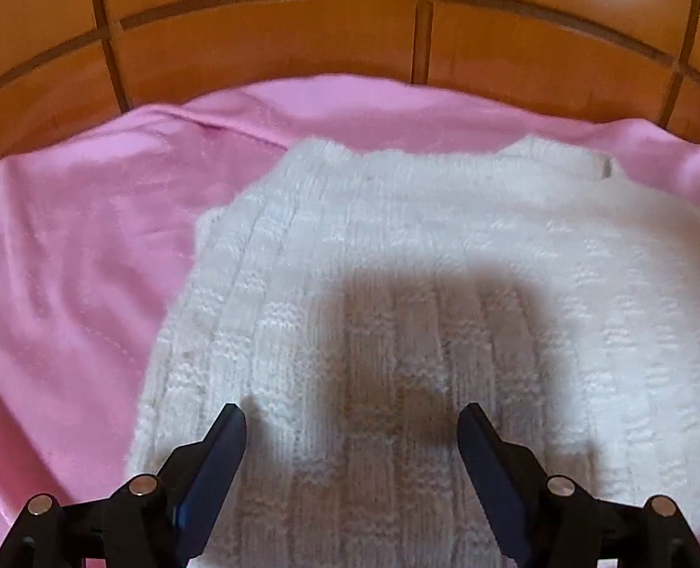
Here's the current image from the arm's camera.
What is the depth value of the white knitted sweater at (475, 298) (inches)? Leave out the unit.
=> 6.0
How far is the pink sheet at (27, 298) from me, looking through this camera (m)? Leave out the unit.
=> 0.195
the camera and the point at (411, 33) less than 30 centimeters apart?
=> Nope
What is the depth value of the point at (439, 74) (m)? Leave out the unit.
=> 0.402
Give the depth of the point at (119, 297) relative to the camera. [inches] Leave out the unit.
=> 7.7
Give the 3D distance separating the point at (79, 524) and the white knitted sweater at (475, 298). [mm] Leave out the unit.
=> 156
